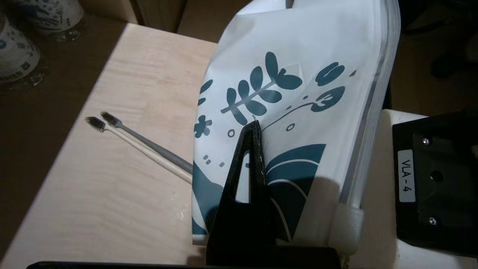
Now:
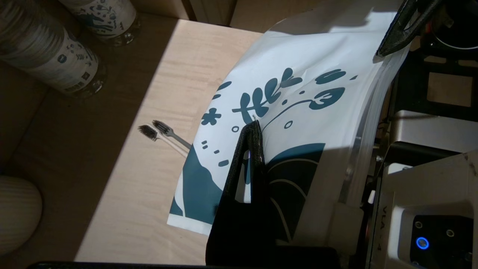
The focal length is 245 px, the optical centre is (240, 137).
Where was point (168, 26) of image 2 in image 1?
[116, 28]
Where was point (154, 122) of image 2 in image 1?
[102, 114]
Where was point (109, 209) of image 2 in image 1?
[49, 200]
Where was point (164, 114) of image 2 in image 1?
[112, 107]
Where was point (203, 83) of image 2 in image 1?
[153, 80]
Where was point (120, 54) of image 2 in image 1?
[64, 50]
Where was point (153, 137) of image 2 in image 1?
[101, 128]
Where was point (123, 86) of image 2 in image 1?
[67, 81]
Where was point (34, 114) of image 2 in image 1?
out of view
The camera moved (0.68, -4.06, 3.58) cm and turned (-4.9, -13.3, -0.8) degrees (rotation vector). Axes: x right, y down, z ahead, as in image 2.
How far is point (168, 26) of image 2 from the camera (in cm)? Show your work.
Match in image 1: (116, 28)
Lens distortion: small
With the camera's turn undone = (116, 28) rotated by (4.9, 13.3, 0.8) degrees = (179, 11)
Shift in y = 11 - 26 = -15 px
Pixels from centre = 11 - 137 = -126 px
Depth = (focal length · move down - pixels from centre · move ahead) / shift = (245 · (-4.06) - (-126) · 3.58) / (-15) = (-994.7 - (-451.08)) / (-15) = -543.62 / (-15) = 36.2 cm
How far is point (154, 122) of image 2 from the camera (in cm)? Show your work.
Match in image 1: (102, 114)
Lens distortion: small
With the camera's turn undone = (102, 114) rotated by (4.9, 13.3, 0.8) degrees = (169, 94)
Shift in y = 94 - 122 = -28 px
Pixels from centre = 94 - 137 = -43 px
Depth = (focal length · move down - pixels from centre · move ahead) / shift = (245 · (-4.06) - (-43) · 3.58) / (-28) = (-994.7 - (-153.94)) / (-28) = -840.76 / (-28) = 30.0 cm
